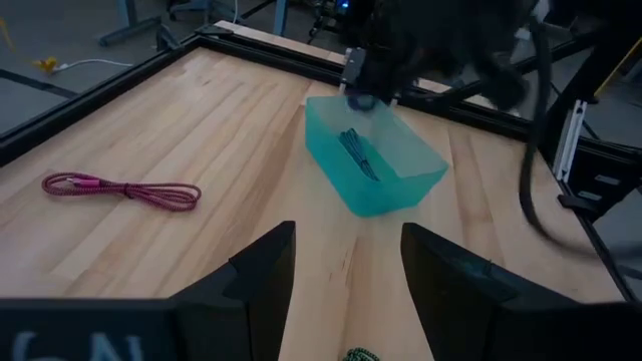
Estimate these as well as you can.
How far does the camera sit from the spot at pixel (490, 173)?
(A) 32.9 in (B) 21.4 in (C) 13.9 in
B
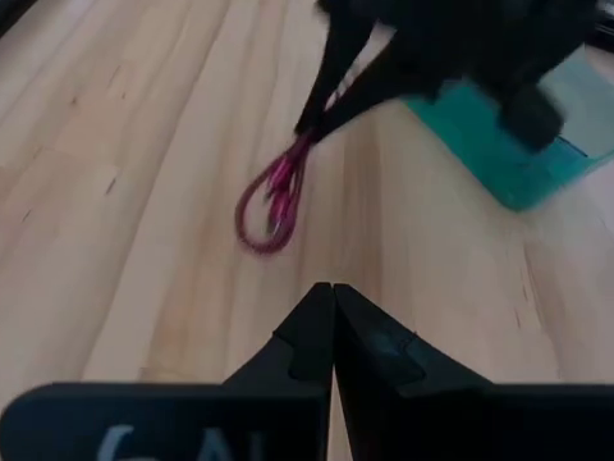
How far does the camera sit from the spot at pixel (26, 208)?
(A) 8.4 in (B) 4.0 in (C) 12.2 in (D) 5.8 in
A
